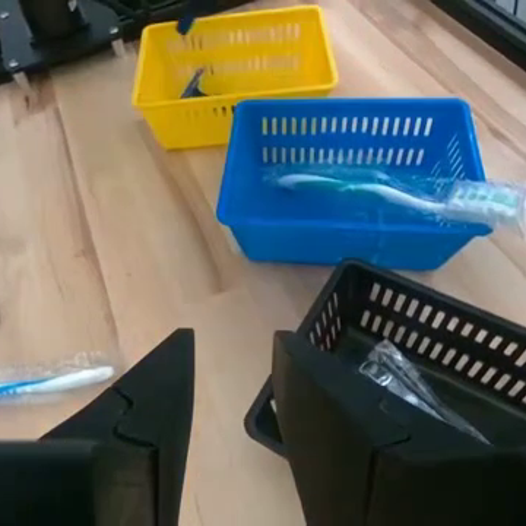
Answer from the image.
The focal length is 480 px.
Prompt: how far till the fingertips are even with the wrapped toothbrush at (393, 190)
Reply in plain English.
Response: The axial distance from the jaws to the wrapped toothbrush at (393, 190) is 7.4 inches.

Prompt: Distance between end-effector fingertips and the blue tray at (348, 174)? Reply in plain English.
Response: Measured at the fingertips, my distance to the blue tray at (348, 174) is 9.4 inches.

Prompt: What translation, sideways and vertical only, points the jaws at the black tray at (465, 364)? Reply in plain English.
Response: Getting the TCP in line with the black tray at (465, 364) takes 5.3 inches right and 3.3 inches down.

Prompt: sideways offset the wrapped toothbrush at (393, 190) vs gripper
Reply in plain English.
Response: Laterally, the wrapped toothbrush at (393, 190) lies away from the gripper tips by 4.2 inches right.

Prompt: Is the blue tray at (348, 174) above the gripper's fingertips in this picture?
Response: Yes.

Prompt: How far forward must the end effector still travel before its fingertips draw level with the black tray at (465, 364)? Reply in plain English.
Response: The black tray at (465, 364) lies ahead of the gripper tips, along the gripper axis, by 4.9 inches.

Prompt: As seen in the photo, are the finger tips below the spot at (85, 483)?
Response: No.

